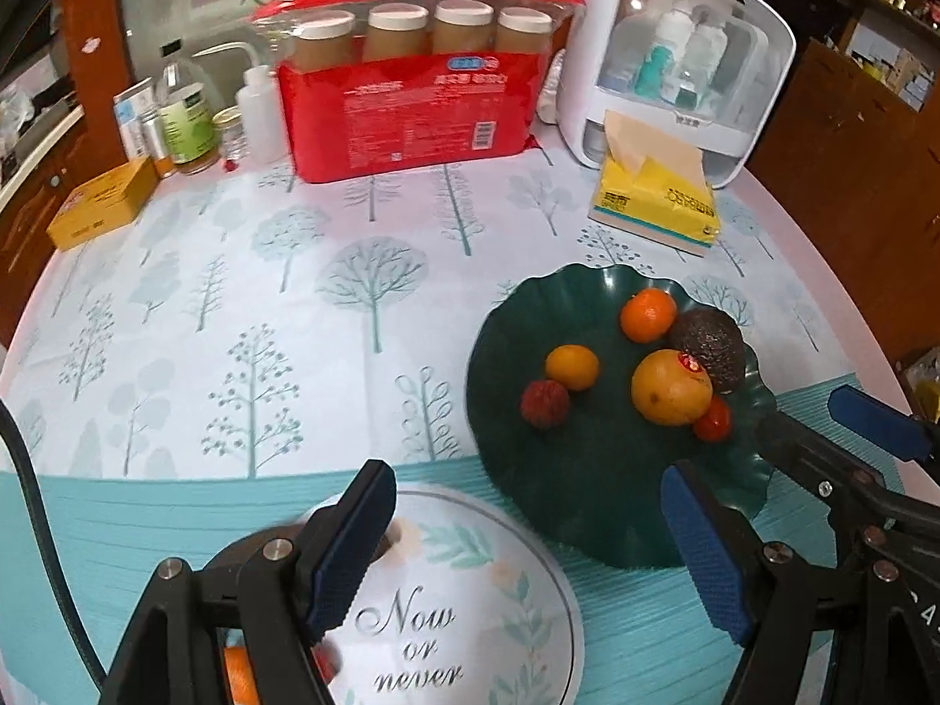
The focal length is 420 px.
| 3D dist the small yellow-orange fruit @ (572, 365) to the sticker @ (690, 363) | 7.9cm |
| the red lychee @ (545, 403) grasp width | 3.2cm |
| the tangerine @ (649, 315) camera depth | 30.0cm |
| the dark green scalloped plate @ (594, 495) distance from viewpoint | 25.2cm |
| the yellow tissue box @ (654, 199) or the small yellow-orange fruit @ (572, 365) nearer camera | the small yellow-orange fruit |
